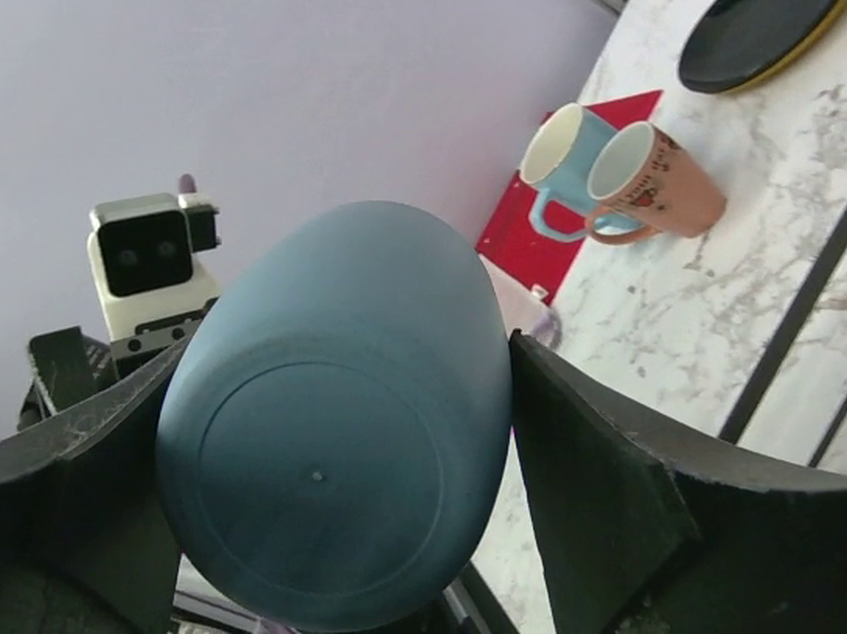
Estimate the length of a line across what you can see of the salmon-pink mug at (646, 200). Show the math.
Physical size ≈ 9.5 cm
Opposite edges: (597, 157), (688, 237)
Apparent size = √((688 - 597)² + (237 - 157)²) = 121 px
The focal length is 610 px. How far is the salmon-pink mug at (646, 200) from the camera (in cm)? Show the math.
Depth = focal length · physical size / apparent size = 610 · 9.5 / 121 = 47.9 cm
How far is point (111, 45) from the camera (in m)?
0.74
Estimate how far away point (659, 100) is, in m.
0.62
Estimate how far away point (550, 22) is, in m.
0.85
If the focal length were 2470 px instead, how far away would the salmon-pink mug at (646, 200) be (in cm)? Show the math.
Depth = focal length · physical size / apparent size = 2470 · 9.5 / 121 = 193.9 cm
